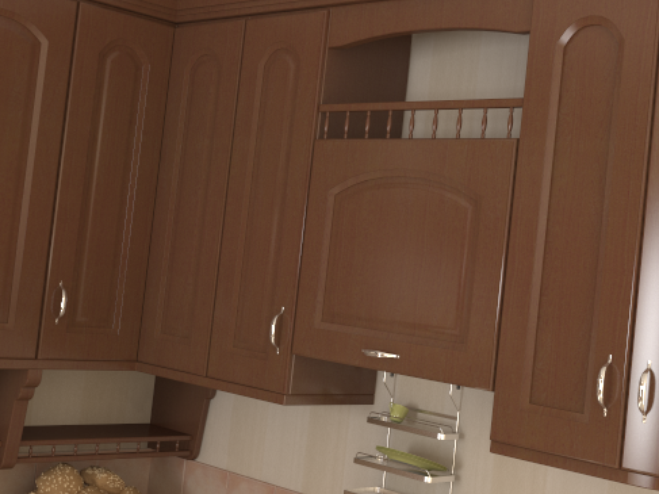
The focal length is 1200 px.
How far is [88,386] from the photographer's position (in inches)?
138

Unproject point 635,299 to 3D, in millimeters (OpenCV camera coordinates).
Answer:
(558, 96, 2175)

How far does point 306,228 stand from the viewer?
2.82 metres

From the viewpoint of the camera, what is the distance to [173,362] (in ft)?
10.3

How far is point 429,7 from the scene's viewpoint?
8.58 ft

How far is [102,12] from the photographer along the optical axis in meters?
3.11

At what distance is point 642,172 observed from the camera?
7.14 feet

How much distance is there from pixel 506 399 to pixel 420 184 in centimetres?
51

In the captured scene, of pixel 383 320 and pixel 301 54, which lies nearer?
pixel 383 320

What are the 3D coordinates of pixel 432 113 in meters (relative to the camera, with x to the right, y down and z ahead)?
(0.26, -0.33, 2.98)

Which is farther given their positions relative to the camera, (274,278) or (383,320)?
(274,278)

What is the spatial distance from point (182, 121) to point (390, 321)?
0.95m

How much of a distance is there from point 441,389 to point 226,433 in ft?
2.67

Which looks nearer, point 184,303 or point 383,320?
point 383,320

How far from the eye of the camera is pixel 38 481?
3220 mm

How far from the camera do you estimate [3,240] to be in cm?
297

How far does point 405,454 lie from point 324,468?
458 millimetres

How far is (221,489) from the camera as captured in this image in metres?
3.42

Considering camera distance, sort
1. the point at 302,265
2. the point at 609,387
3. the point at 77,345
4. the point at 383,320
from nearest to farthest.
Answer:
the point at 609,387 < the point at 383,320 < the point at 302,265 < the point at 77,345

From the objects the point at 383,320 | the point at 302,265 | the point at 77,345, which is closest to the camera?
the point at 383,320

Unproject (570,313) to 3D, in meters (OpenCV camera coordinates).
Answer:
(0.46, 0.13, 2.28)

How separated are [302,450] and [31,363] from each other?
2.41 feet

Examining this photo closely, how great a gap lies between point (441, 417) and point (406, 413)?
0.09m
